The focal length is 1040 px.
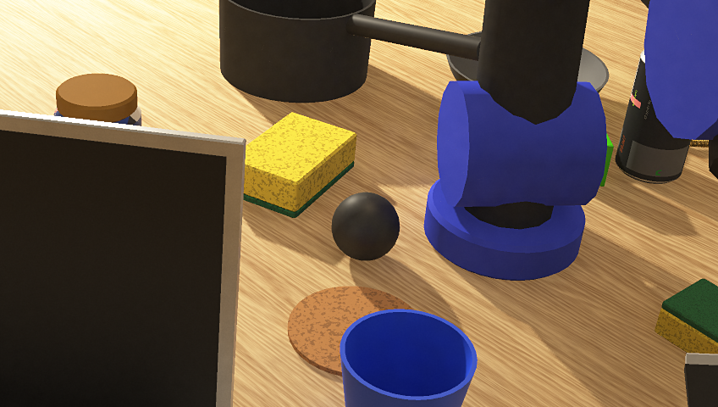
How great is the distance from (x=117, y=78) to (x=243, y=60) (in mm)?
303

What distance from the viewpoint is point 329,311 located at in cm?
80.4

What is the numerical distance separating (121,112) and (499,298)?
0.331m

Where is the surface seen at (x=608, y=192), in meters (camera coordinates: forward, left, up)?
(0.999, -0.239, 0.010)

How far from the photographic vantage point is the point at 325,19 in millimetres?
1059

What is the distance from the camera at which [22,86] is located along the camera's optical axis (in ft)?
3.565

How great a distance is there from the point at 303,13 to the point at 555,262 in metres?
0.505

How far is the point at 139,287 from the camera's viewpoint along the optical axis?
607 mm

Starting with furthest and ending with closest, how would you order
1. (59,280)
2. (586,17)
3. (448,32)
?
1. (448,32)
2. (586,17)
3. (59,280)

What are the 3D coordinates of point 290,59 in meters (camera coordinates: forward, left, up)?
(1.077, 0.070, 0.148)

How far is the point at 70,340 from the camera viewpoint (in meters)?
0.626

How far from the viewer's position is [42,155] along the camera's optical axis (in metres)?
0.577

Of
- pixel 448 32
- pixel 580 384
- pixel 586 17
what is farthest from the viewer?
pixel 448 32

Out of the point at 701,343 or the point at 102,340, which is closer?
the point at 102,340

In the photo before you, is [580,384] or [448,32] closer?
[580,384]

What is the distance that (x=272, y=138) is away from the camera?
37.79 inches

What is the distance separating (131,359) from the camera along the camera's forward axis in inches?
24.75

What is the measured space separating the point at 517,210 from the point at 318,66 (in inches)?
12.69

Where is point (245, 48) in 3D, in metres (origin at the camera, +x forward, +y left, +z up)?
(1.087, 0.118, 0.161)

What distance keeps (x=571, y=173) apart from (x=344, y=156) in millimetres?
231

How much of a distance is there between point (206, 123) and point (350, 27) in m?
0.177

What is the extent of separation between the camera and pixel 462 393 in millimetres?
628

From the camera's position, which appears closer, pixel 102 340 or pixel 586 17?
pixel 102 340
